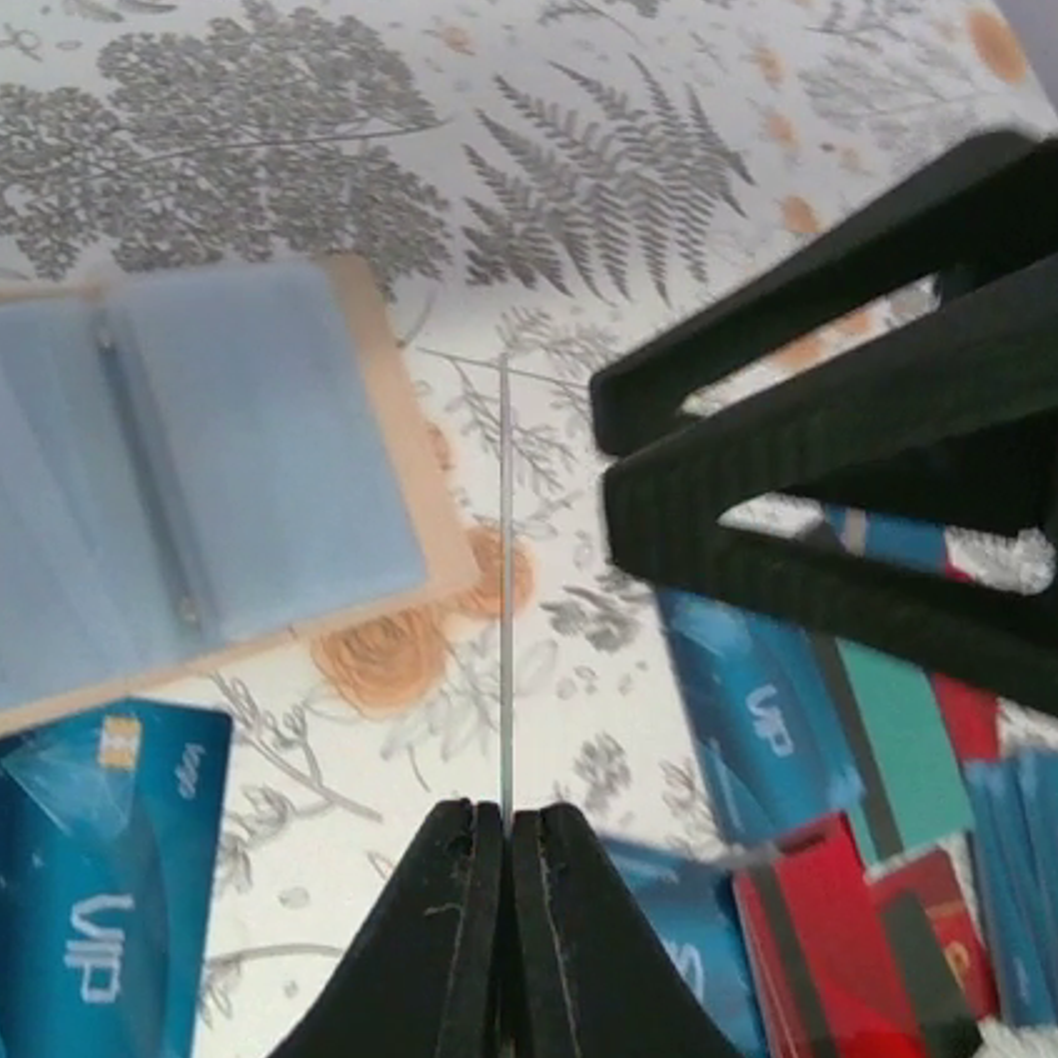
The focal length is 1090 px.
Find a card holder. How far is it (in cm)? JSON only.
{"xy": [178, 496], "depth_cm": 25.7}
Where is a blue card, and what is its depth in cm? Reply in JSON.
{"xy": [83, 891], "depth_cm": 23.5}
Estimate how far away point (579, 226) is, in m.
0.38
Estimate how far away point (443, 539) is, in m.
0.30
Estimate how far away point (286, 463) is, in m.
0.27
